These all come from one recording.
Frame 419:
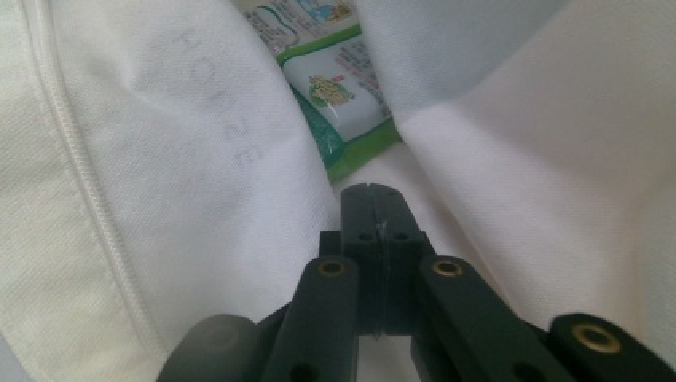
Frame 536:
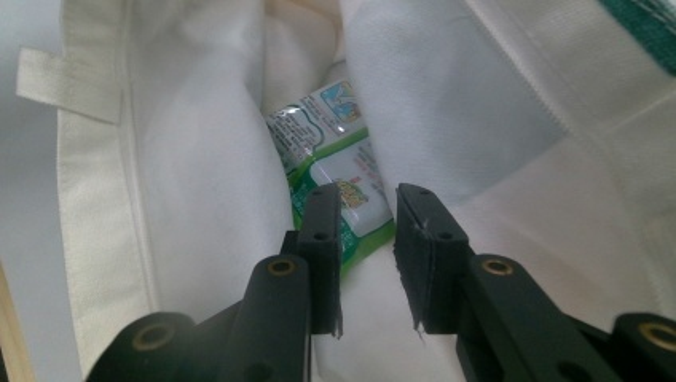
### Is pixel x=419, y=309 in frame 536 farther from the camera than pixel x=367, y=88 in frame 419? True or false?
false

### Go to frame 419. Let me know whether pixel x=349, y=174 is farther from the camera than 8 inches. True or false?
false

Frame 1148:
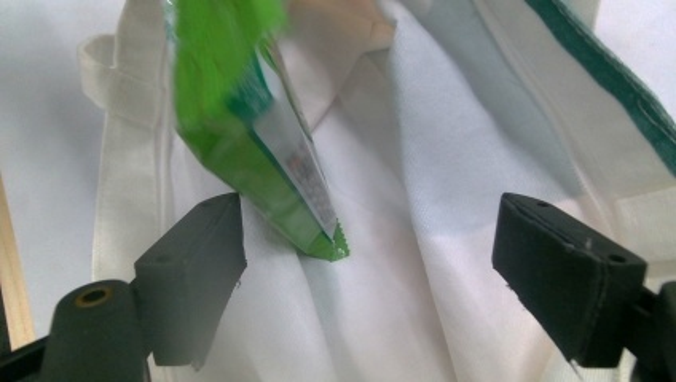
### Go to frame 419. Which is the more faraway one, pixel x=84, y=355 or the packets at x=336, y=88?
the packets at x=336, y=88

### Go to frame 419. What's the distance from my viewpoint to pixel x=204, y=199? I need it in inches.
roughly 3.8 inches

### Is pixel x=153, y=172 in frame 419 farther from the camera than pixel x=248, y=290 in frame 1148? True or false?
false

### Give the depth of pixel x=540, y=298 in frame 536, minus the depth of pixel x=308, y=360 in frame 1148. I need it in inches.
-3.7 inches

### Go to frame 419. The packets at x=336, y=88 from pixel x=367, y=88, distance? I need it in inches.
roughly 0.5 inches

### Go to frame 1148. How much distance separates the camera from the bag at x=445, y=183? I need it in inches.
roughly 5.8 inches

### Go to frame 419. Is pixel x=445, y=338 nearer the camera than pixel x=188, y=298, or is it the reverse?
pixel x=445, y=338

